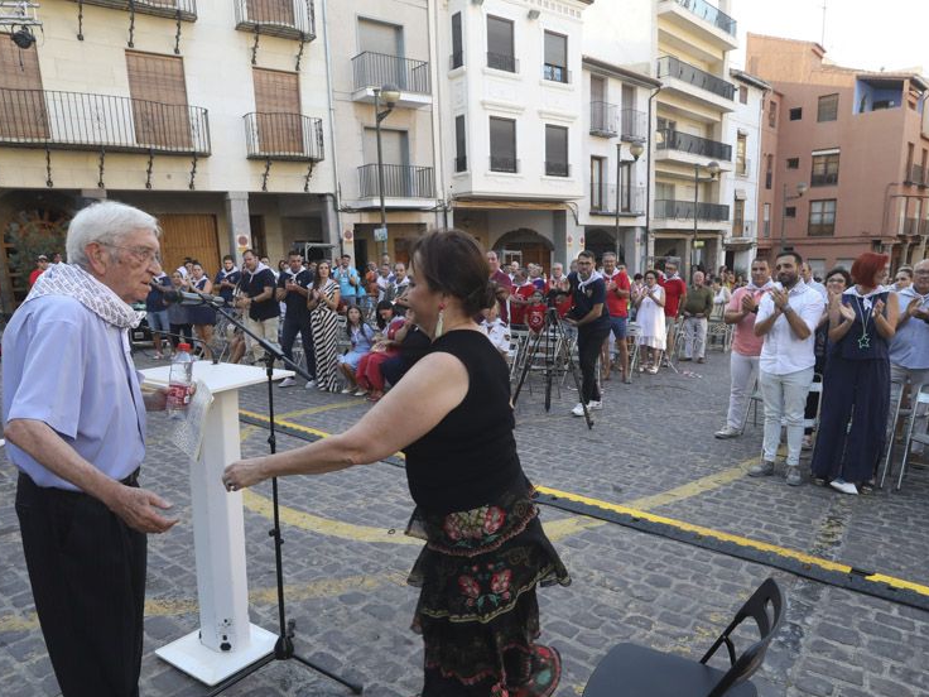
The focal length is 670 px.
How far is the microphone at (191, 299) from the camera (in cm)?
258.4
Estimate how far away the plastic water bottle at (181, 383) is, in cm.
257.6
